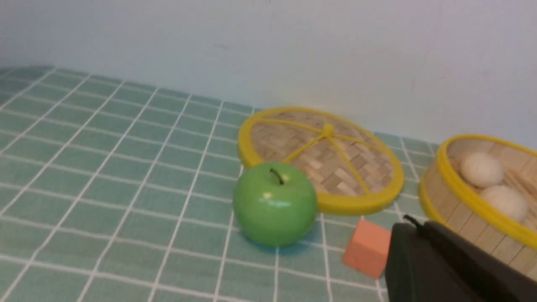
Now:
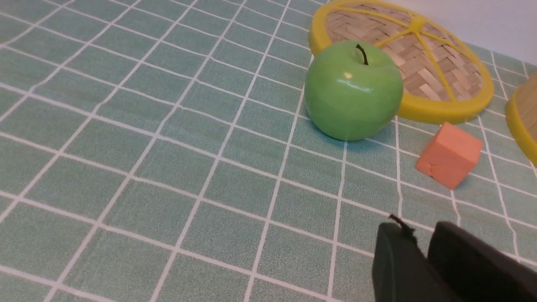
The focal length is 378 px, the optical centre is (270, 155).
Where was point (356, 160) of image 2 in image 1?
[288, 264]
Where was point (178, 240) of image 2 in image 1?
out of view
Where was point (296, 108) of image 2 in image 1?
[229, 221]
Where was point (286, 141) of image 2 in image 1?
[221, 257]
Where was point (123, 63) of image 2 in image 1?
[61, 202]
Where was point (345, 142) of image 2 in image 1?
[276, 248]
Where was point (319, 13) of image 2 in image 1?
[244, 126]
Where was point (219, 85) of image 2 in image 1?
[155, 210]
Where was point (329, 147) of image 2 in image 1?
[262, 255]
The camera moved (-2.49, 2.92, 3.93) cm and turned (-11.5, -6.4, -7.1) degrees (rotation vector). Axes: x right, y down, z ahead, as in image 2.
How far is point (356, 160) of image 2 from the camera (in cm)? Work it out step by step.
Match in image 1: (288, 264)
Lens distortion: small
With the camera's turn undone = (288, 264) rotated by (11.5, 6.4, 7.1) degrees = (321, 190)
Parallax in x = 321 - 356 = -35 px
Pixels from centre = 321 - 270 = 51 px
Depth = (focal length · move right - pixels from centre · move ahead) / parallax = (378 · (-2.49) - 51 · 3.93) / (-35) = (-941.22 - 200.43) / (-35) = -1141.65 / (-35) = 32.6 cm
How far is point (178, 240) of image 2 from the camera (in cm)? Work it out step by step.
Match in image 1: out of view, so can't triangulate
Depth ≈ 22.9 cm
